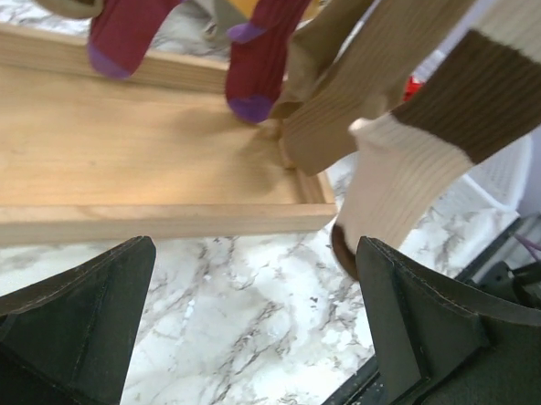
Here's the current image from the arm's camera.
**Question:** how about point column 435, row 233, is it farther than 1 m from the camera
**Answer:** Nope

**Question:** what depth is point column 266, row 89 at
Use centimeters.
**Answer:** Roughly 46.4 cm.

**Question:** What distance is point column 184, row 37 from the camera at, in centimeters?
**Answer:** It's roughly 56.0 cm from the lens.

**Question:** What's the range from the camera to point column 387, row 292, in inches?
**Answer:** Depth: 4.4 in.

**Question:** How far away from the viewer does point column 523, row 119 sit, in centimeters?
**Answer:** That's 19.7 cm.

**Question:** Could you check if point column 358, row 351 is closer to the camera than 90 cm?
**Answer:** Yep

